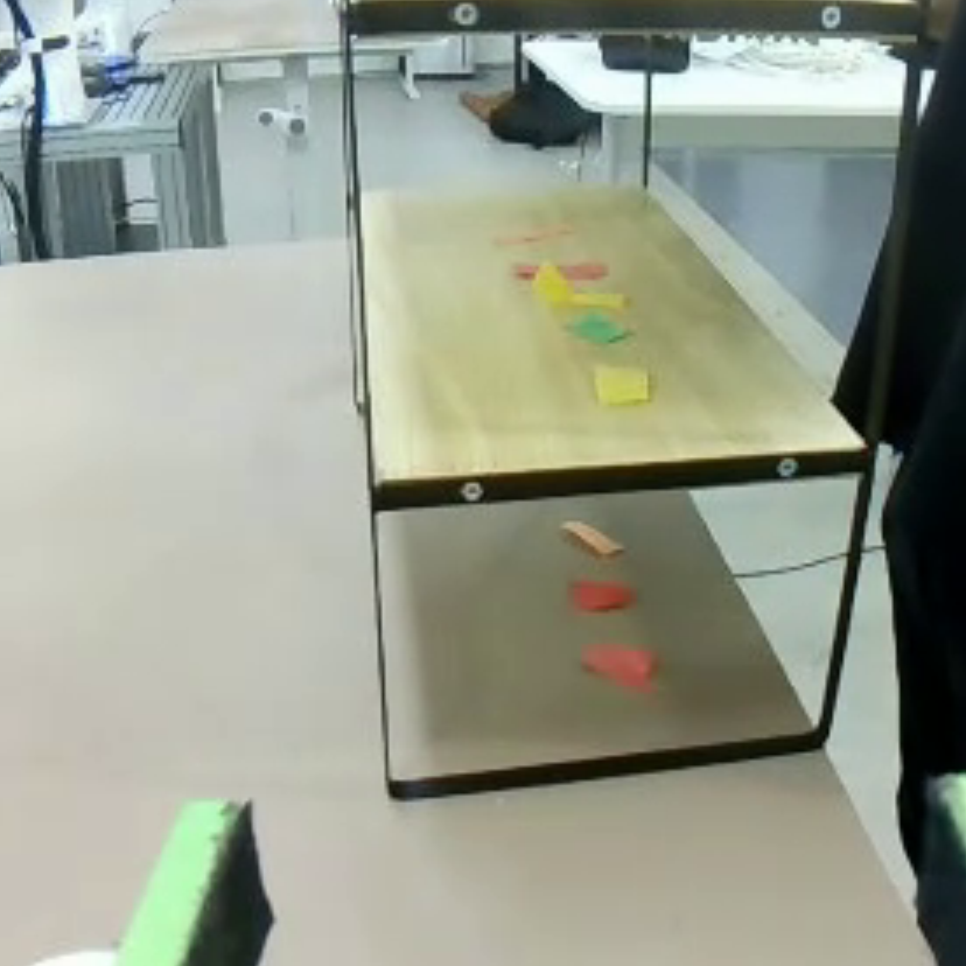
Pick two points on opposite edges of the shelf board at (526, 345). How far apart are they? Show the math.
Physical span ≈ 19.0 cm
Opposite edges: (370, 352), (768, 335)
Apparent span = √((768 - 370)² + (352 - 335)²) = 398 px
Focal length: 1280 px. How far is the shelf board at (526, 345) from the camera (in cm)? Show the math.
Distance = focal length × physical span / apparent span = 1280 × 19.0 / 398 = 61.1 cm
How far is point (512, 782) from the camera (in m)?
0.546
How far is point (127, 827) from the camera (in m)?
0.534
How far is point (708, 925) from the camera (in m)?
0.461
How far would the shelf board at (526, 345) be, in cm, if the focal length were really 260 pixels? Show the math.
Distance = focal length × physical span / apparent span = 260 × 19.0 / 398 = 12.4 cm
